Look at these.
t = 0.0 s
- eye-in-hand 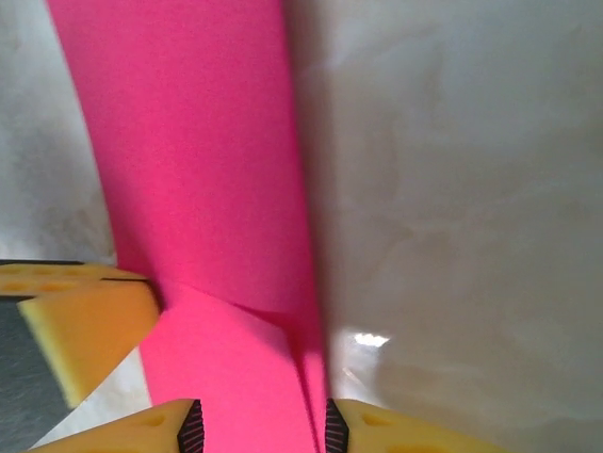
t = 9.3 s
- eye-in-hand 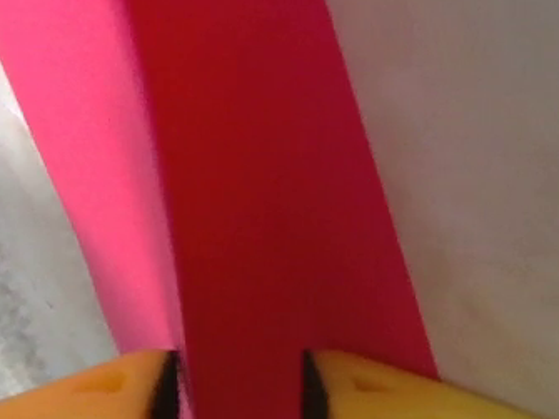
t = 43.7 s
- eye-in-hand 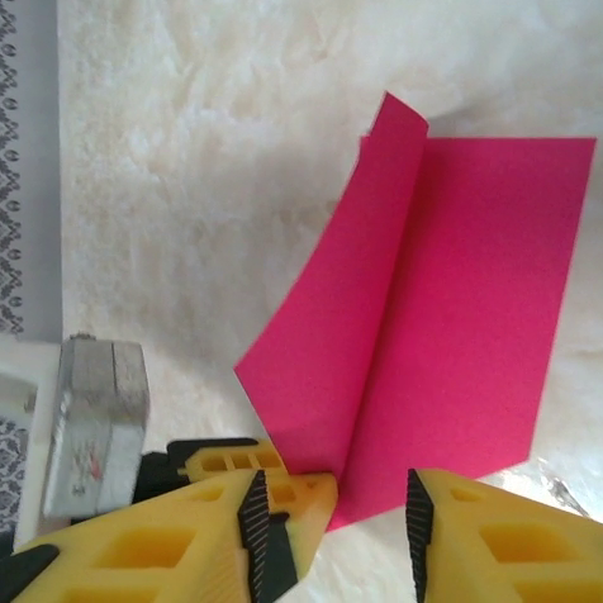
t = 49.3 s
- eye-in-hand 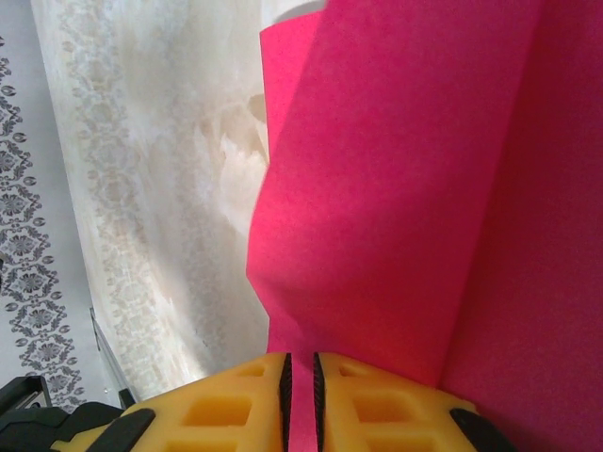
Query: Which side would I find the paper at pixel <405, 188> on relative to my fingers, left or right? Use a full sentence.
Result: Aligning the TCP with the paper at pixel <405, 188> requires a shift to the right.
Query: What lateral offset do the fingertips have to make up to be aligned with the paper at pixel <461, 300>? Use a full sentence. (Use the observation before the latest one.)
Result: The sideways correction needed to align the end effector with the paper at pixel <461, 300> is 4.4 cm to the right.
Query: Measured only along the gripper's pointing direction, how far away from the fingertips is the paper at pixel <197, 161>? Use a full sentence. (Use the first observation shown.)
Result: Along the gripper's pointing direction, the paper at pixel <197, 161> lies ahead of the fingertips by 4.2 cm.
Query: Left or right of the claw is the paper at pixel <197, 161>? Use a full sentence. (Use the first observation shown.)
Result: With the gripper as reference, the paper at pixel <197, 161> sits to the left.
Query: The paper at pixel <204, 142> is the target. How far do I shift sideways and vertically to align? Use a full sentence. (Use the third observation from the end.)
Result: In its own frame, the gripper should go toward the paper at pixel <204, 142> by 0.5 cm to the left and 3.7 cm up.
